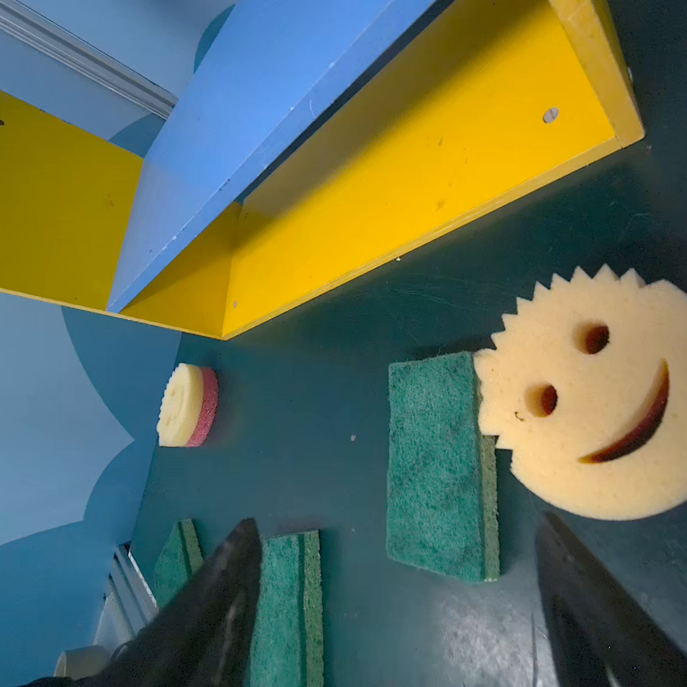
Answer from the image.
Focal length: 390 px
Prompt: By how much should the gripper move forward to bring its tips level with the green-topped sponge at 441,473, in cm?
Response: 10.0 cm more.

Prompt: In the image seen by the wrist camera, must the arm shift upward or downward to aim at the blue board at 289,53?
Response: It's up.

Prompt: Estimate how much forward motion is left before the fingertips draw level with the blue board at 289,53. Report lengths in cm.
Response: 19.2 cm along the approach axis.

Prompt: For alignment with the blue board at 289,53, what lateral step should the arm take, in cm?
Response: Around 5.4 cm left.

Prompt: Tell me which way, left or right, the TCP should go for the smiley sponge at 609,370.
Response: Right, as far as I can tell.

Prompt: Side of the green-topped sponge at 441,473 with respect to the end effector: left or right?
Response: The green-topped sponge at 441,473? right.

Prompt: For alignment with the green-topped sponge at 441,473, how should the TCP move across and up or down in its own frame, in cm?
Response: Move the gripper 3.2 cm right and 9.3 cm down.

